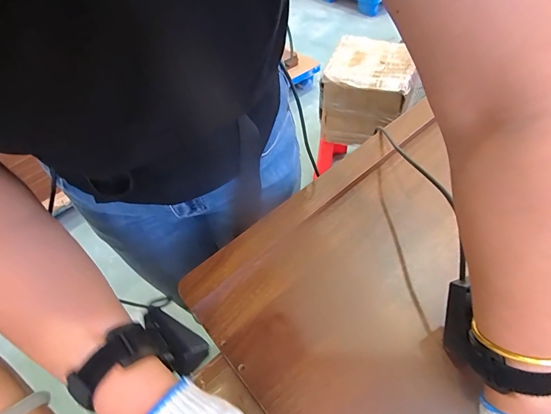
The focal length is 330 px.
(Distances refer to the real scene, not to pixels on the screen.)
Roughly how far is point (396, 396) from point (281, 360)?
112mm

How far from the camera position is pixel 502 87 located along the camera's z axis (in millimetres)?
159

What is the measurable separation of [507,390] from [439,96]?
21.1 cm

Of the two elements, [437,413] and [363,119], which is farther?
[363,119]

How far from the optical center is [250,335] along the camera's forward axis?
354 millimetres

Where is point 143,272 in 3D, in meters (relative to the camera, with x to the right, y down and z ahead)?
(-0.228, 0.112, 0.573)

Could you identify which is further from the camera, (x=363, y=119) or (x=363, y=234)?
(x=363, y=119)

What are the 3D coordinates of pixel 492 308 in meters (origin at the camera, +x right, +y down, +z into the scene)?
(0.145, 0.068, 0.221)

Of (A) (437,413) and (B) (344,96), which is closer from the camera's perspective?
(A) (437,413)

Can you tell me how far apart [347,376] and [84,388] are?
0.223 m

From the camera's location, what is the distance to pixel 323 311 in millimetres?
367

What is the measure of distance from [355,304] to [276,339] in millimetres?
95

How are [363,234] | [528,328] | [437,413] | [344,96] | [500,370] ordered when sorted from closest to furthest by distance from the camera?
[528,328] < [500,370] < [437,413] < [363,234] < [344,96]

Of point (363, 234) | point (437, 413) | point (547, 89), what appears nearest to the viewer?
point (547, 89)

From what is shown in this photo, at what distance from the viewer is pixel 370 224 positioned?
430 mm

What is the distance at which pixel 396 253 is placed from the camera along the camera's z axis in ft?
1.302

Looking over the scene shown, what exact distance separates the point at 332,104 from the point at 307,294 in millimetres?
951

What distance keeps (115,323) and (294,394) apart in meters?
0.173

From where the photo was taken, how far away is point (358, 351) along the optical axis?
0.334 m

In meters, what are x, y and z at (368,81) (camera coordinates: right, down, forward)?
(0.298, -0.401, 1.065)

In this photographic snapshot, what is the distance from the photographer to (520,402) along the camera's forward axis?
0.766 feet

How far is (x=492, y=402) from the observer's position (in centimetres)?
25.5

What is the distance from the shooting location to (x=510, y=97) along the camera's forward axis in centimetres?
15.9
